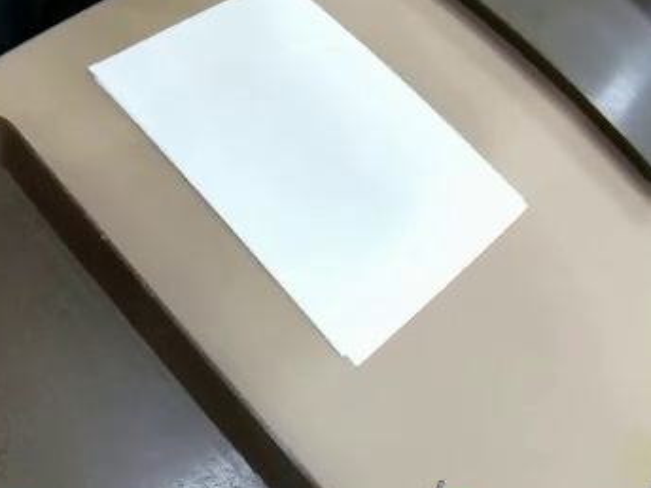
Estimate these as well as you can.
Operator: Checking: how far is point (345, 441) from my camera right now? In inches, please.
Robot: 16.8
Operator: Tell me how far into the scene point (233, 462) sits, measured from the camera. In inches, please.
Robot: 15.6
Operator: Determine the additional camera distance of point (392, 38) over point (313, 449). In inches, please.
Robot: 7.3
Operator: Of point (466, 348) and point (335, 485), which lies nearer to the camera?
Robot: point (335, 485)
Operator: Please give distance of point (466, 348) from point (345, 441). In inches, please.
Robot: 4.6
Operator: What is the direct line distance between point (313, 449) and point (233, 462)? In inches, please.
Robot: 2.1
